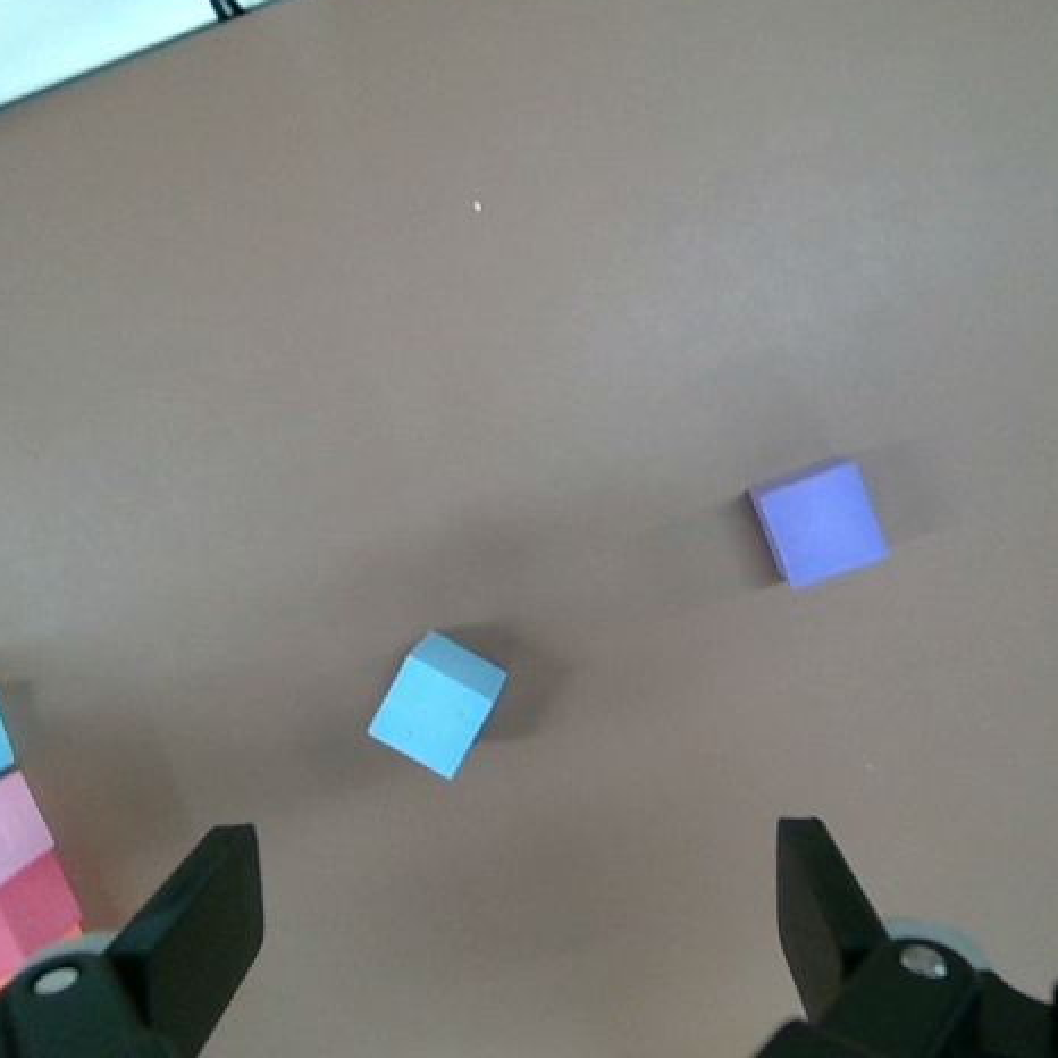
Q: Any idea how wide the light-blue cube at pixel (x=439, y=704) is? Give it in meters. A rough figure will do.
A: 0.06 m.
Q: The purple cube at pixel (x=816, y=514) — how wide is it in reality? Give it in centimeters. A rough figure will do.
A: 6 cm.
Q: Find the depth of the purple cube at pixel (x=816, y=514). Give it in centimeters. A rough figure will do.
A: 51 cm.
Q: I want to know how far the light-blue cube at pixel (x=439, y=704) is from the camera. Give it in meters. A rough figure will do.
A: 0.55 m.
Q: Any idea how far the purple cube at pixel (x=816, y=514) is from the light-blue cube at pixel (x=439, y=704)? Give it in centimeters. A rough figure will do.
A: 26 cm.
